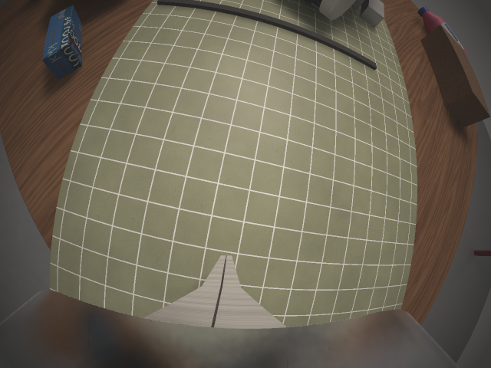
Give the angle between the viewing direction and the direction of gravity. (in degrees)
15 deg
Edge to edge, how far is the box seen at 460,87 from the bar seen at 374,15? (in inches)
5 inches
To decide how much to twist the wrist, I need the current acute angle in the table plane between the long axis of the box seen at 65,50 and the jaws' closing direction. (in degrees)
65 deg
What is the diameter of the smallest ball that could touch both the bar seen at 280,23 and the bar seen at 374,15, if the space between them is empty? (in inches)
4 inches
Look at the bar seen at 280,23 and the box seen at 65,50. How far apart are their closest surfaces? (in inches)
3 inches
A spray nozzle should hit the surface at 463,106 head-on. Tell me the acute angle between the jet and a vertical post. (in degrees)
90 deg
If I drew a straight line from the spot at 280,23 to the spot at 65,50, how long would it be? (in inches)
7 inches
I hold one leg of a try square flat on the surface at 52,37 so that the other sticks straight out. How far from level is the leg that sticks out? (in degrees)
90 deg
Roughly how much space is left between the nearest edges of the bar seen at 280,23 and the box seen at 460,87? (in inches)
7 inches
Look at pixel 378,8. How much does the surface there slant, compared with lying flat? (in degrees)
1 deg
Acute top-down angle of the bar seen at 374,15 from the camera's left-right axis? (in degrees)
64 deg
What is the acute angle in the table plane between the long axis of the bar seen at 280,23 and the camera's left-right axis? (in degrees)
10 deg
